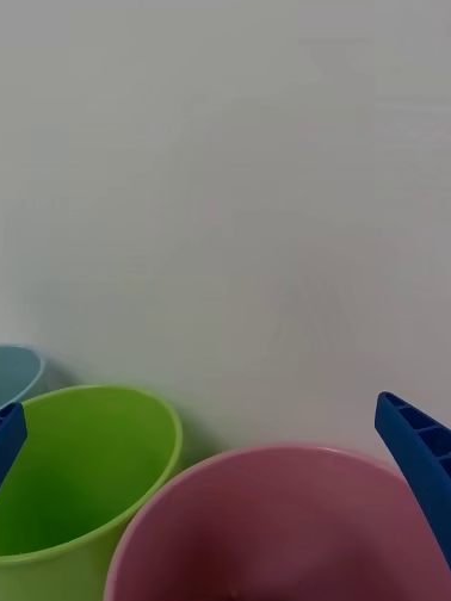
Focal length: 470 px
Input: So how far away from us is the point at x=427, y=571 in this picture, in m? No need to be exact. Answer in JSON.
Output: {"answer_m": 0.24}
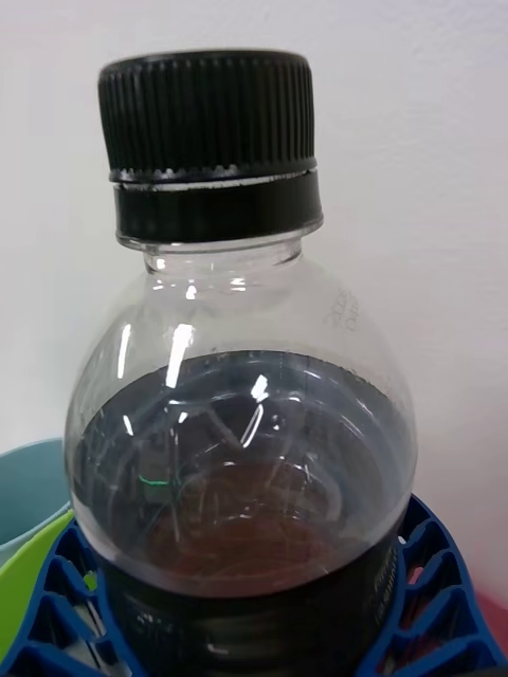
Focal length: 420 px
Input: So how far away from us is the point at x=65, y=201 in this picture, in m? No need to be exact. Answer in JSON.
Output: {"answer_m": 0.32}
